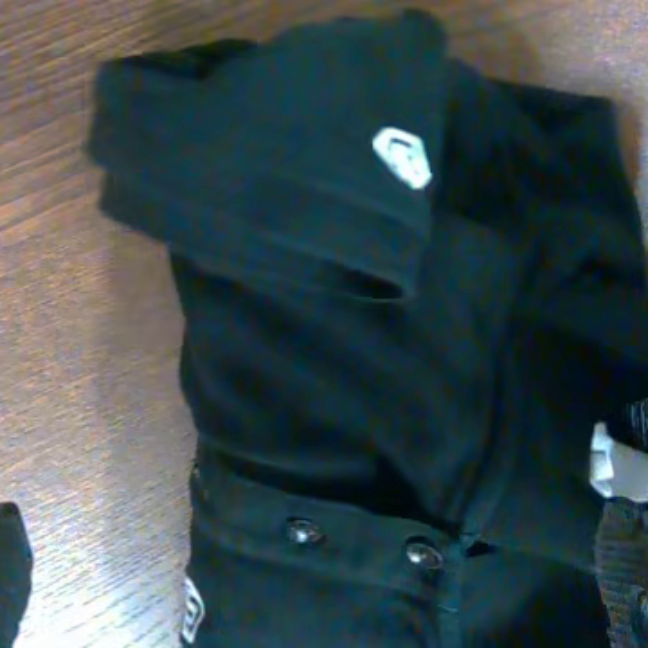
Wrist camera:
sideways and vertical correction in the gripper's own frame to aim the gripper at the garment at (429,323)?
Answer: You'd move 42 mm to the right and 22 mm down.
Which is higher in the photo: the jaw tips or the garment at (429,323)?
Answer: In the photo, the garment at (429,323) appears higher than the jaw tips.
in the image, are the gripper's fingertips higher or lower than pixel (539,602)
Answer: In the image, the gripper's fingertips appear higher than pixel (539,602).
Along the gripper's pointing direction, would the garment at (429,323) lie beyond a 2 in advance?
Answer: yes
